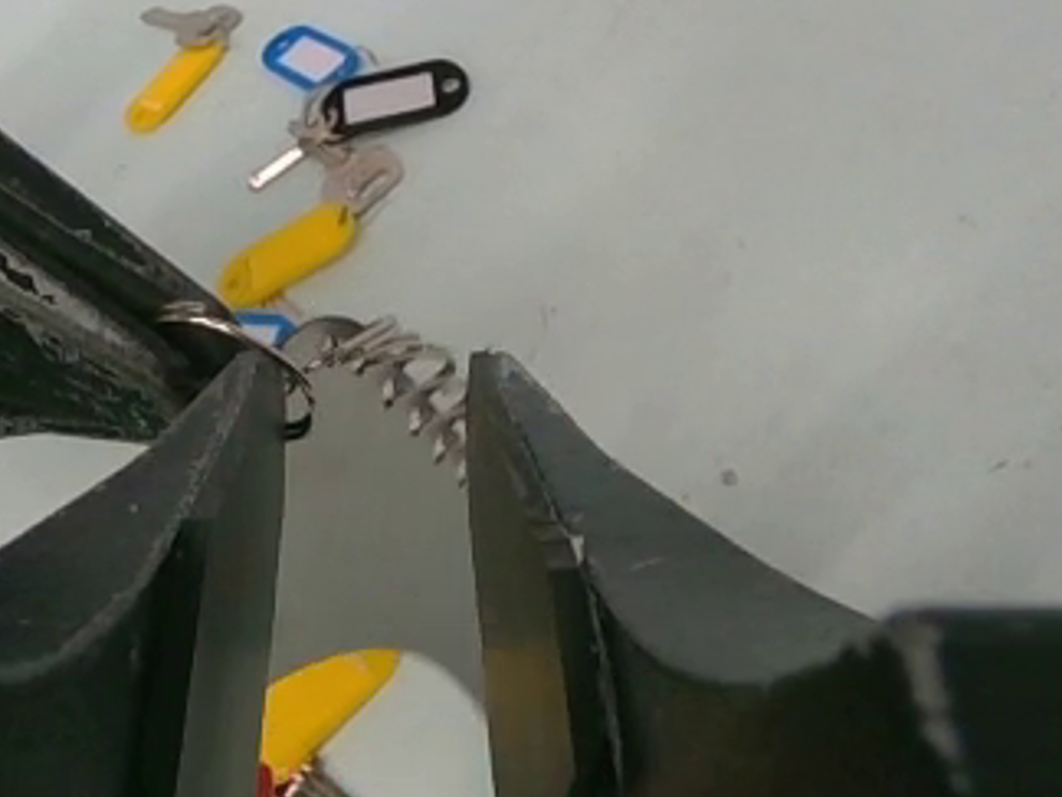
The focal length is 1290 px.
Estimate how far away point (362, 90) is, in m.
0.422
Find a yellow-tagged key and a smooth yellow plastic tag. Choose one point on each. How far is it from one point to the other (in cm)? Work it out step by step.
Yellow-tagged key: at (319, 237), depth ≈ 39.1 cm
Smooth yellow plastic tag: at (158, 100), depth ≈ 47.4 cm
Difference across the image ≈ 8.1 cm
Depth difference = 47.4 - 39.1 = 8.3 cm
Total distance = √(difference across the image² + depth difference²) = √(8.1² + 8.3²) = 11.6 cm
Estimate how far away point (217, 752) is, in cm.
9.4
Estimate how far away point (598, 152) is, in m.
0.372
